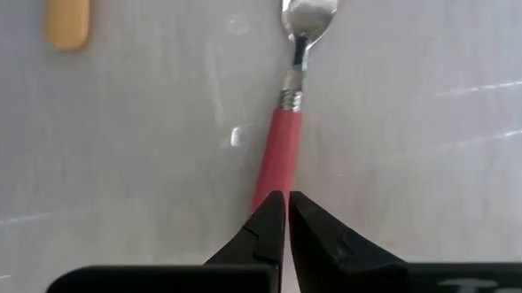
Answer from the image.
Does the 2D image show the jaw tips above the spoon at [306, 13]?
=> no
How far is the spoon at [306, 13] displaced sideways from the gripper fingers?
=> 0.9 centimetres to the right
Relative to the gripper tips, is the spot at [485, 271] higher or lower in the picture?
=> lower
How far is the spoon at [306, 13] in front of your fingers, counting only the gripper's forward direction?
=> 5.8 centimetres
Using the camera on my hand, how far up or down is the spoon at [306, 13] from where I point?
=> 7.3 centimetres up
